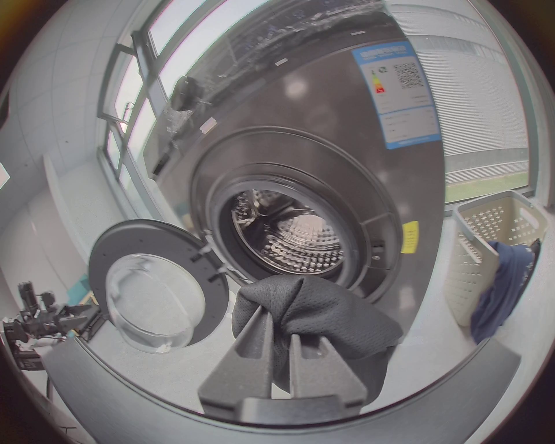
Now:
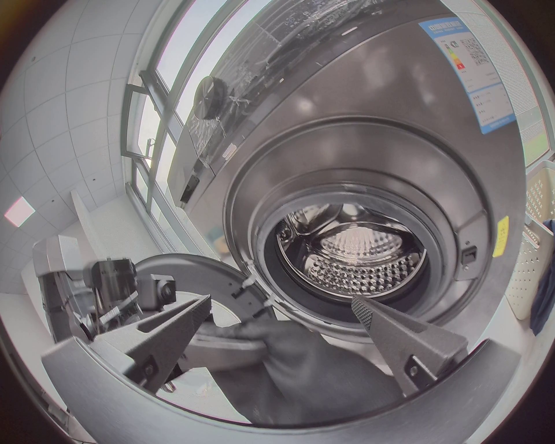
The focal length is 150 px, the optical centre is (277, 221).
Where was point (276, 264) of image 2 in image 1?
[230, 237]
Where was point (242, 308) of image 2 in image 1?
[198, 271]
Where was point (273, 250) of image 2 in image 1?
[227, 224]
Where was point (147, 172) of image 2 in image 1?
[120, 137]
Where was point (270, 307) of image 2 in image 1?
[223, 274]
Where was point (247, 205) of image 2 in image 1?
[207, 183]
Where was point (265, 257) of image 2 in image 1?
[220, 229]
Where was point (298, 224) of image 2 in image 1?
[259, 205]
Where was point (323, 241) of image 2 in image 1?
[279, 223]
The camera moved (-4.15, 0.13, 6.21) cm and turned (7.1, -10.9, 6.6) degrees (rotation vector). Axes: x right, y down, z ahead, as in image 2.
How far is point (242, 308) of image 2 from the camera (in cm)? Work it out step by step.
In image 1: (198, 271)
Lens distortion: too large to triangulate
Depth ≈ 31.4 cm
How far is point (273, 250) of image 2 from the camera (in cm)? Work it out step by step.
In image 1: (227, 224)
Lens distortion: small
Corrected for the turn = (227, 224) rotated by (-7.1, 10.9, -6.6) degrees = (258, 246)
Shift in x = 258 - 273 = -15 px
Pixels from centre = 258 - 277 = -19 px
Depth = (focal length × move right - pixels from centre × move ahead) / shift = (150 × (-4.15) - (-19) × 6.21) / (-15) = (-622.5 - (-117.99)) / (-15) = -504.51 / (-15) = 33.6 cm
